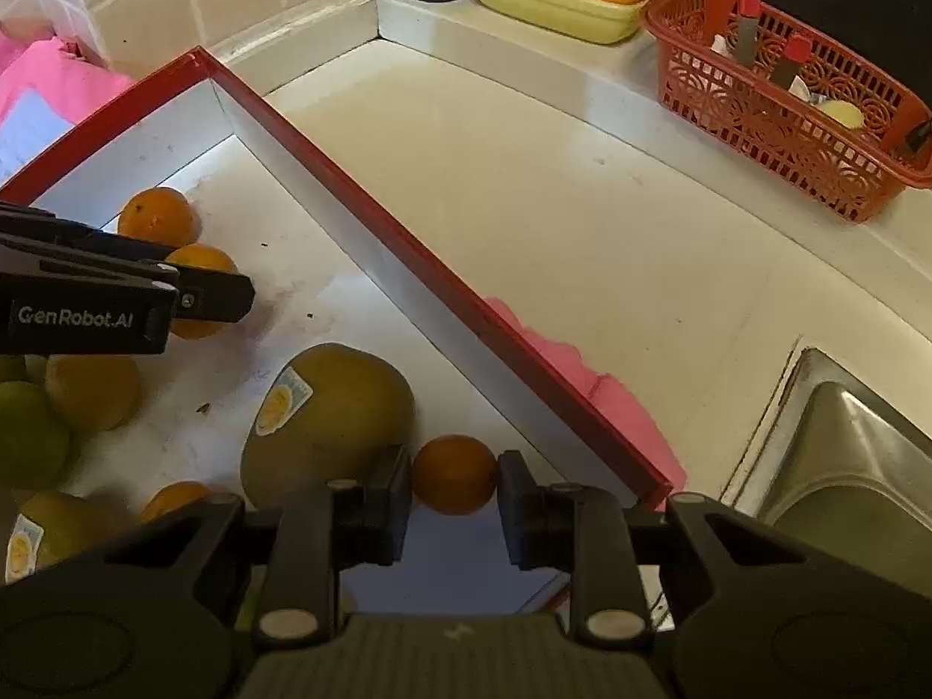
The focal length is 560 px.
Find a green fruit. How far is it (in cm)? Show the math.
Location: (359, 406)
Edge pixels: (247, 441), (410, 390)
Size in pixels = √((410 − 247)² + (441 − 390)²) = 171 px
Physical size ≈ 5.5 cm
Depth = focal length × physical size ÷ size in pixels = 560 × 5.5 ÷ 171 = 18.0 cm
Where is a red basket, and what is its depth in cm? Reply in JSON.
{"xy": [856, 173], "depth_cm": 24.6}
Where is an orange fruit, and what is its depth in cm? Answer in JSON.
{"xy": [159, 214], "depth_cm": 23.8}
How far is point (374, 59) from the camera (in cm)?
43.7
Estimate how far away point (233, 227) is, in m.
0.266
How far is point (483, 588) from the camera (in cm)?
17.9
